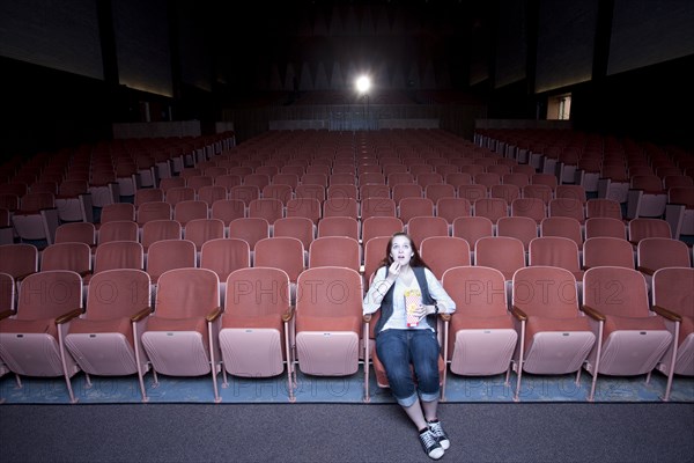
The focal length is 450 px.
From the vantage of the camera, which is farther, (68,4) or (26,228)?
(68,4)

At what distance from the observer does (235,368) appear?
257 centimetres

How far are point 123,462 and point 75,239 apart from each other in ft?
8.13

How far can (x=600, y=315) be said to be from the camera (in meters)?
2.46

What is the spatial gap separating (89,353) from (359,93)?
73.1ft

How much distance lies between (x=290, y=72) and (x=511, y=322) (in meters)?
23.2

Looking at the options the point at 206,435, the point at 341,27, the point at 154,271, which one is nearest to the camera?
the point at 206,435

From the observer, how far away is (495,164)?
694 centimetres

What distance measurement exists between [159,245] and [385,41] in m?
22.2

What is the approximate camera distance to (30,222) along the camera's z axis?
4.67m

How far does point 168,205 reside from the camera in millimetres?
4641

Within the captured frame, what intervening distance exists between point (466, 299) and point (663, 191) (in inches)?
151

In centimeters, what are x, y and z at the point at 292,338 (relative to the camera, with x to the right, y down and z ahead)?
(-33, 64, 267)

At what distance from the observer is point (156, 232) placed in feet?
13.0

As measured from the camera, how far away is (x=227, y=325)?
254 cm

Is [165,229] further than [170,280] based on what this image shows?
Yes

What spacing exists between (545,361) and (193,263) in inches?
98.3

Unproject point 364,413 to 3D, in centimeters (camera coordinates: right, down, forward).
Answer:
(10, 98, 242)

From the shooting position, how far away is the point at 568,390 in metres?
2.59

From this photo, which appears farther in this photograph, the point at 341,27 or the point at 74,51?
the point at 341,27

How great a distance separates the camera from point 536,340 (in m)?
2.43

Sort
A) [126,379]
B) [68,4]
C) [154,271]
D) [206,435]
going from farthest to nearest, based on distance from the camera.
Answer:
[68,4] > [154,271] > [126,379] > [206,435]

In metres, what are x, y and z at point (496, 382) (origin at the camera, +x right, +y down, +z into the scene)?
(0.90, 0.91, 2.69)
